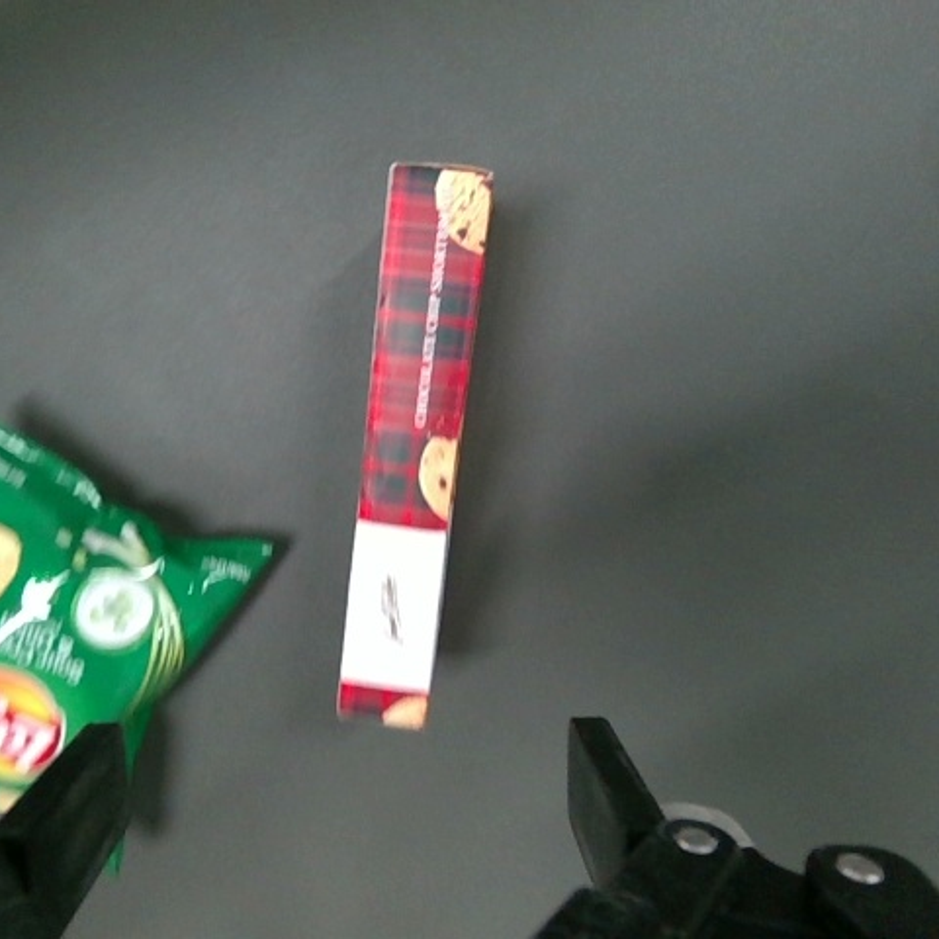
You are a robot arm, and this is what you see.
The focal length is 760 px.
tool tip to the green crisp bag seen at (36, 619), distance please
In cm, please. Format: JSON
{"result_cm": 24.6}
